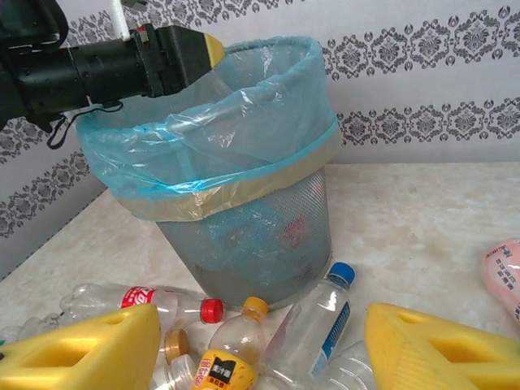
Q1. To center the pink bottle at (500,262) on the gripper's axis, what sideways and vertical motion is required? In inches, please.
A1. right: 10 inches, down: 5 inches

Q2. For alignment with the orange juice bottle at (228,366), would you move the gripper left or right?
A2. left

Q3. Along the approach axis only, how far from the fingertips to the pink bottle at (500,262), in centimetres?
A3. 20 centimetres

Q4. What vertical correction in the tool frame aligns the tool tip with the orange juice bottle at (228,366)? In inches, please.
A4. down: 8 inches

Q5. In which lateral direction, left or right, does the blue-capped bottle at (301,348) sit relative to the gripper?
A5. right

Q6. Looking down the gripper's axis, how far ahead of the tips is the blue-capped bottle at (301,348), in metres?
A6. 0.16 metres

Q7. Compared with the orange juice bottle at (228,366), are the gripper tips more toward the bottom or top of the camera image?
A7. top

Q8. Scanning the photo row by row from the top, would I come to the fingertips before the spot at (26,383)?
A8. yes

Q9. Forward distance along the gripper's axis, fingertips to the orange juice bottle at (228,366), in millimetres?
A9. 142 millimetres

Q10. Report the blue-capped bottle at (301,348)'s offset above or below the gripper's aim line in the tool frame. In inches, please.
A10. down: 8 inches

